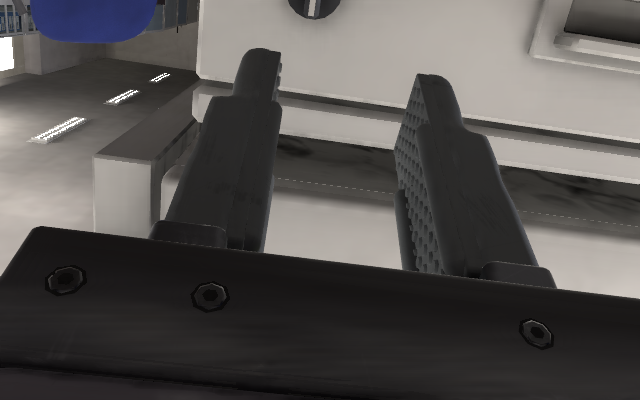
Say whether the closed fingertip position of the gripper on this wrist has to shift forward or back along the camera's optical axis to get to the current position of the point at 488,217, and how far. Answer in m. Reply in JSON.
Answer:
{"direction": "back", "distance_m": 0.054}

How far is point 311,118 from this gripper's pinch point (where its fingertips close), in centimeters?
6.1

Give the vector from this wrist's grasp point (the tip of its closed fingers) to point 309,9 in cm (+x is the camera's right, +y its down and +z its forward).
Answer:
(-1.0, -3.8, 2.3)

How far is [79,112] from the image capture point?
744.3 cm

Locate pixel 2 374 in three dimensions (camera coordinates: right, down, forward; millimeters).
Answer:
(-33, 18, 52)

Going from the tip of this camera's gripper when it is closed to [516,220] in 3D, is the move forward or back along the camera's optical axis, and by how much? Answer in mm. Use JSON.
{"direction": "back", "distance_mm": 52}

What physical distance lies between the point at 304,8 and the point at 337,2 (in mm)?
19

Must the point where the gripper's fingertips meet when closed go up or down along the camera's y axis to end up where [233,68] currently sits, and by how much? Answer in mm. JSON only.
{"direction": "up", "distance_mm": 25}

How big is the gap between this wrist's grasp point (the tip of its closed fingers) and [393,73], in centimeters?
6.3

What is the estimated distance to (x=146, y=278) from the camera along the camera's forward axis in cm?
6.3

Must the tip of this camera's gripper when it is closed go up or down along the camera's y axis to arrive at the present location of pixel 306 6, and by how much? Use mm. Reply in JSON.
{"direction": "up", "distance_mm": 39}

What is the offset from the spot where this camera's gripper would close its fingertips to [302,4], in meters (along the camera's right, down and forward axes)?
(-0.013, -0.045, 0.038)

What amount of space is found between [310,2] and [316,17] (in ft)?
0.057

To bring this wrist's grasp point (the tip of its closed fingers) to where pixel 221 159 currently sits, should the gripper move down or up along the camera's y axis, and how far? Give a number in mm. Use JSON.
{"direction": "down", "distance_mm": 22}

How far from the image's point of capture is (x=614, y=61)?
0.201m

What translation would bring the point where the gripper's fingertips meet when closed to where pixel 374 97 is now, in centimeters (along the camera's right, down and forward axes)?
(1.7, -1.4, 5.8)

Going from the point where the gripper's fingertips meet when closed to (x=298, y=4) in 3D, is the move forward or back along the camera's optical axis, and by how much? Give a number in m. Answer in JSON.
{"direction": "forward", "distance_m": 0.038}

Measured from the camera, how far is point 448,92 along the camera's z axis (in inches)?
5.31

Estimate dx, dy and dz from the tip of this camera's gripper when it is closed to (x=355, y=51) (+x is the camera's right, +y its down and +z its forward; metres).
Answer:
(0.008, -0.031, 0.050)

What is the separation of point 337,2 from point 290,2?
0.059 ft
